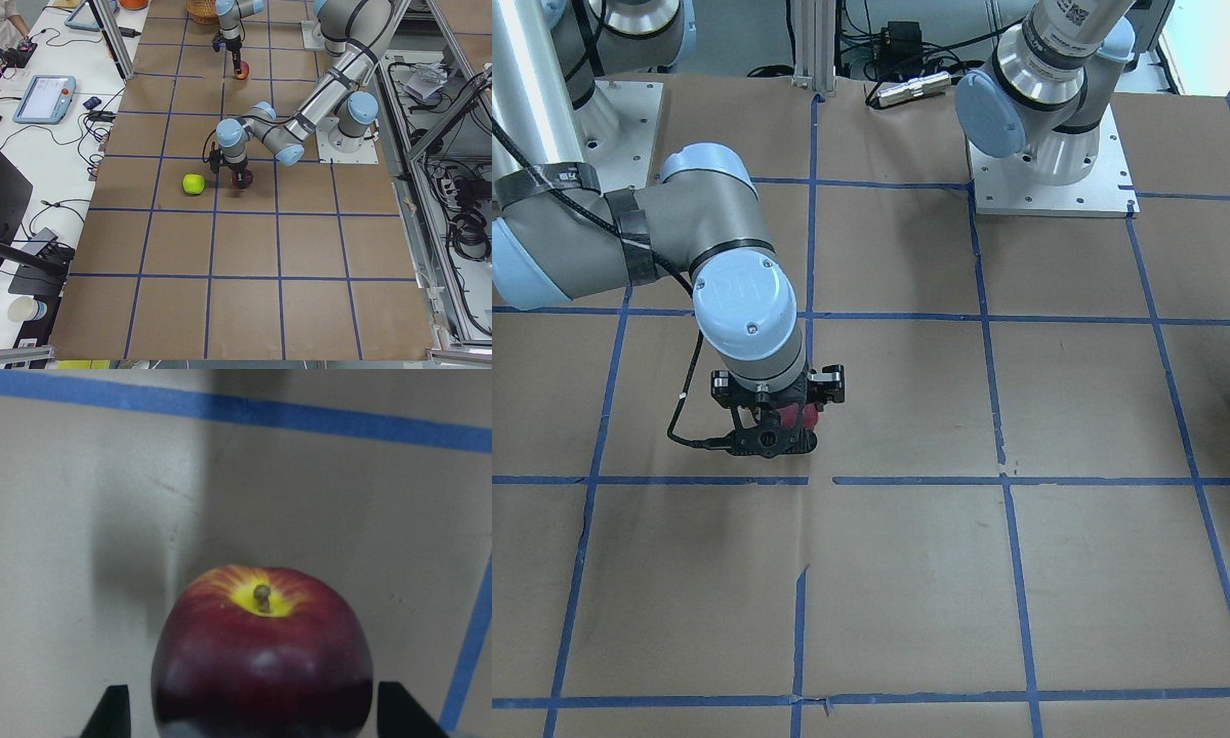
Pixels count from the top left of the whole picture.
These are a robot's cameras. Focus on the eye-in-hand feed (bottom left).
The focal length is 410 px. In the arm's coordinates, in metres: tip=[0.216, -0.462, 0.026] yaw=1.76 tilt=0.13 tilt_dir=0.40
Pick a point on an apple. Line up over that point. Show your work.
Apple: at (261, 668)
Spot straight below the gripper: (250, 692)
Offset right in the image ≈ 0.001 m
Offset up in the image ≈ 0.025 m
Image right, in the arm's axes = (cos(yaw), sin(yaw)) = (cos(1.76), sin(1.76)) = (-0.188, 0.982)
Image up, in the arm's axes = (-sin(yaw), cos(yaw)) = (-0.982, -0.188)
Move = offset right * image right + offset up * image up = 0.001 * (-0.188, 0.982) + 0.025 * (-0.982, -0.188) = (-0.025, -0.004) m
Target = tip + move = (0.216, -0.462) + (-0.025, -0.004) = (0.191, -0.466) m
Distance to move = sqrt((-0.025)^2 + (-0.004)^2) = 0.025 m
Lined up to begin with (within 0.02 m)? 0.025 >= 0.02, so no
